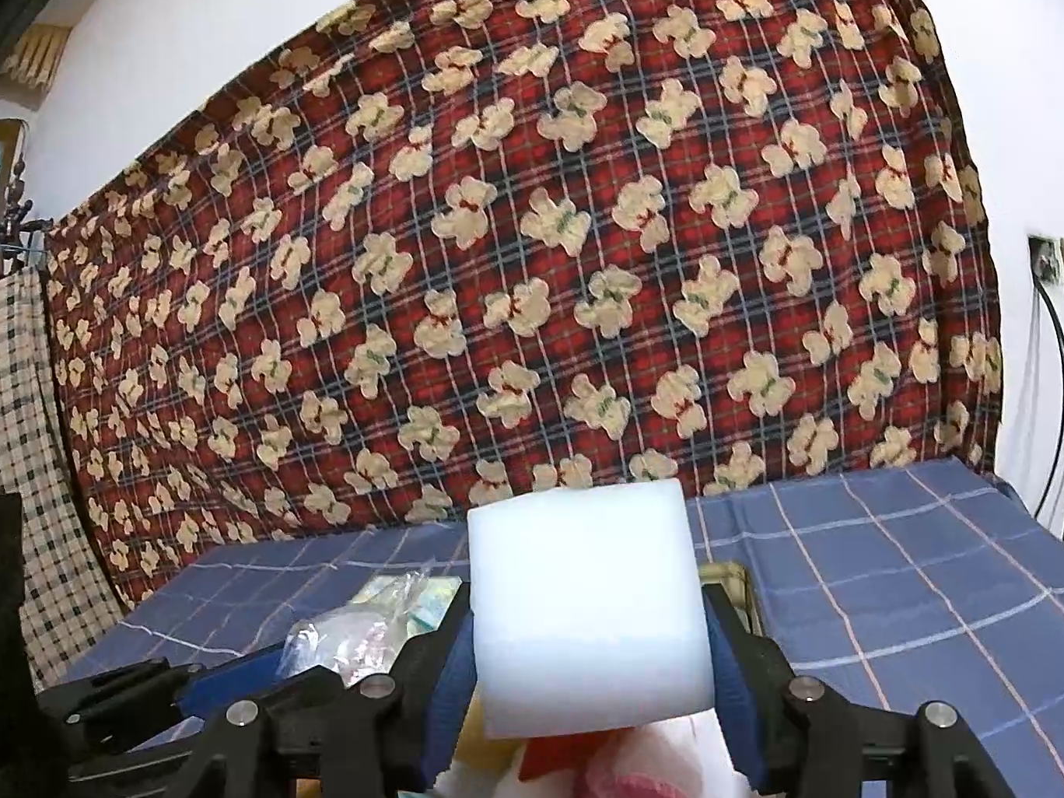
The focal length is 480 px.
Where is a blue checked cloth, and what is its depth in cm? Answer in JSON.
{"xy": [932, 596], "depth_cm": 28.4}
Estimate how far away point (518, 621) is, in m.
0.099
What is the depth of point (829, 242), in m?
0.420
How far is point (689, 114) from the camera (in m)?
0.391
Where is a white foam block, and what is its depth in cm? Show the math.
Pixel: (586, 607)
Endpoints: (474, 621), (701, 596)
Size in the image = sqrt((701 - 474)**2 + (621 - 596)**2) = 228 px
Physical size ~ 5.0 cm
Distance = focal length * physical size / size in the image = 480 * 5.0 / 228 = 10.5 cm
